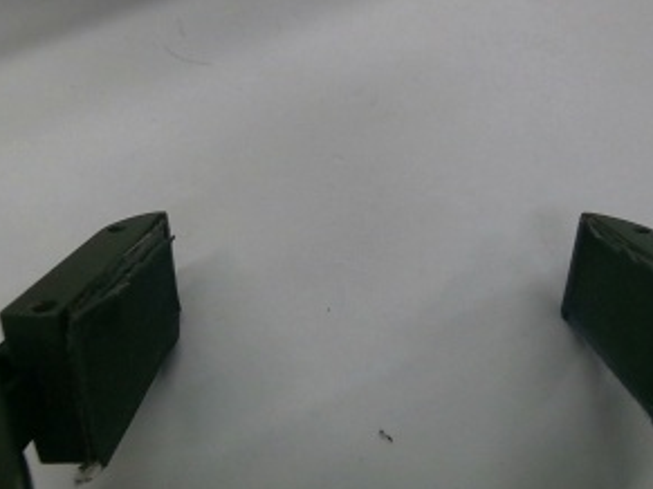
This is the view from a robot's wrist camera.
1. Between pixel <387, 429> and pixel <68, 97>, how far is it (inches)?
About 4.6 inches.
2. Depth reading at pixel <387, 429> (inches)?
About 3.7 inches.
3. Looking at this photo, what's the depth of pixel <405, 194> (inches)?
About 4.6 inches.
4. For pixel <50, 299> and pixel <214, 43>, whose distance to the camera is larger?
Pixel <214, 43>.
5. Pixel <506, 155> is how far from the camera (inches)?
About 4.8 inches.
6. Which object lies further away from the lens, pixel <68, 97> or pixel <283, 393>?
Pixel <68, 97>.
